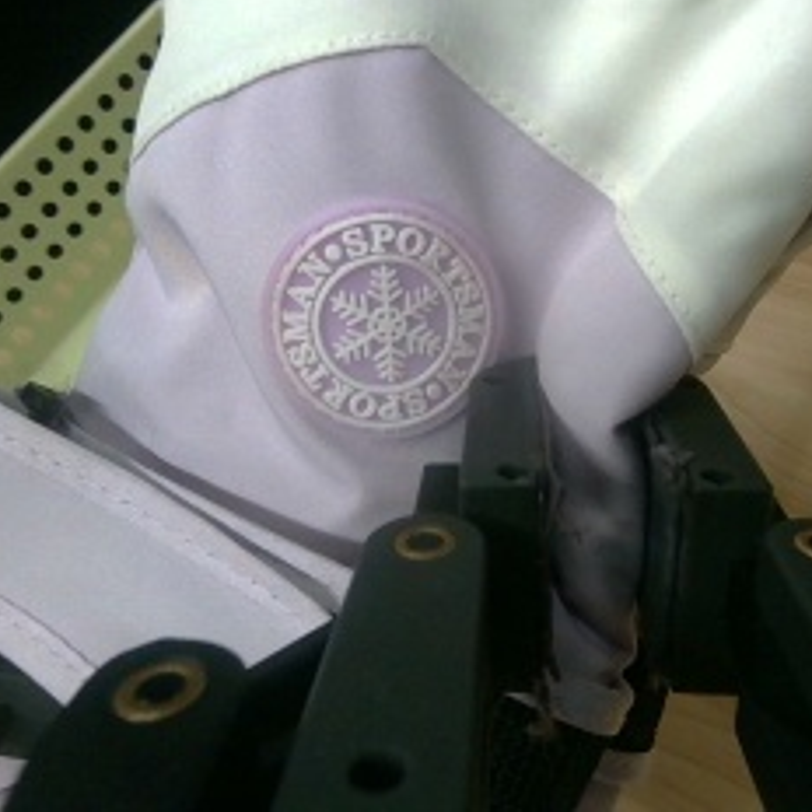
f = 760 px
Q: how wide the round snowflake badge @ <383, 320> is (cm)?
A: Around 2.6 cm.
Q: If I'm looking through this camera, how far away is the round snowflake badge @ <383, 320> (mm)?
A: Around 92 mm.
